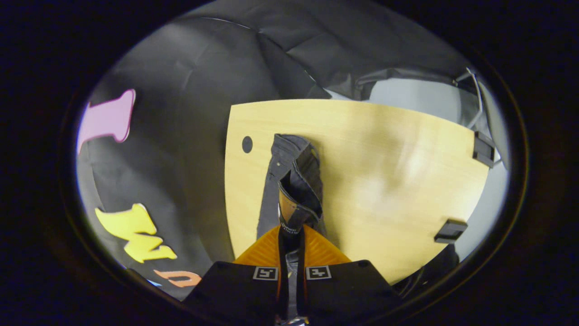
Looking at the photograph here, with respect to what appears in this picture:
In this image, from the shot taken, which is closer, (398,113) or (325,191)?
(398,113)

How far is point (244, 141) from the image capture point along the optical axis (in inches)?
17.58

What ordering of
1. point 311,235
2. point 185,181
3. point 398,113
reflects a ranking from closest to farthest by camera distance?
point 311,235 → point 398,113 → point 185,181

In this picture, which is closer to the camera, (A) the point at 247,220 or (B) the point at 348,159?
(B) the point at 348,159

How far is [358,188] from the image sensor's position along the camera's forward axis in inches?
10.12

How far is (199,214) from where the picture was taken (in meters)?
0.447

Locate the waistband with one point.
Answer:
(296, 206)

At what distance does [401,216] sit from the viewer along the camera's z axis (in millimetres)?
204

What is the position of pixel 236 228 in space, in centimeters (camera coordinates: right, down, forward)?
(-23.8, 31.1, 55.9)

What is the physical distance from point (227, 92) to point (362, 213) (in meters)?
0.599

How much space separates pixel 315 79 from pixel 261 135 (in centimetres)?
74.1

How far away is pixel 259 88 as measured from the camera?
536 millimetres

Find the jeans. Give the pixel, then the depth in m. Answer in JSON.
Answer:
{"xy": [282, 156], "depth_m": 0.348}

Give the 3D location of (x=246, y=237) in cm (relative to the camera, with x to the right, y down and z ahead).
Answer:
(-18.4, 33.8, 52.3)

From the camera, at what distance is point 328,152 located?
0.287 metres

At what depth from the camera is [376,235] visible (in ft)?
0.775

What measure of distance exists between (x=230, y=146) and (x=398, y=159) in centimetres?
50.6

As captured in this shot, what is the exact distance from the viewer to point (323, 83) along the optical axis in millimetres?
851

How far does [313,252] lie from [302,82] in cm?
93.5
